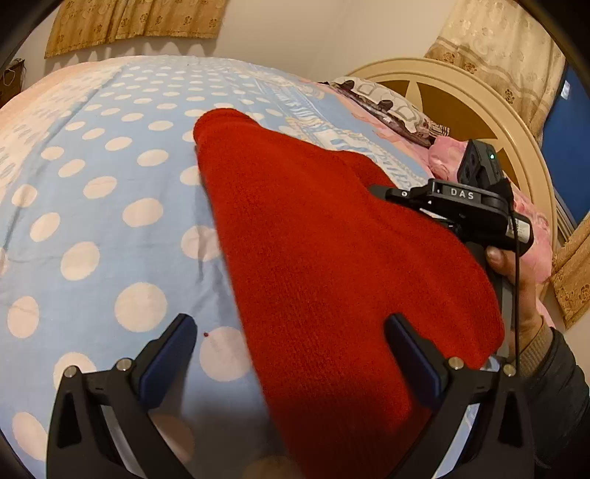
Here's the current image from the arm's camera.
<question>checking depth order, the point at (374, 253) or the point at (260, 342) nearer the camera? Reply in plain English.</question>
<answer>The nearer one is the point at (260, 342).</answer>
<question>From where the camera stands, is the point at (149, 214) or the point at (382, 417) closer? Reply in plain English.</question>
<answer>The point at (382, 417) is the nearer one.</answer>
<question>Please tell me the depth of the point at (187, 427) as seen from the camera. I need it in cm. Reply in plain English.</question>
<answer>Maybe 7.2 cm.</answer>
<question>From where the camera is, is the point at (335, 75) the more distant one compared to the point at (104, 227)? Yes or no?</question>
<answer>Yes.</answer>
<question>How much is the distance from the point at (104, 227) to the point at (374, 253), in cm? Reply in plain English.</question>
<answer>Somewhere around 17.9 cm.</answer>
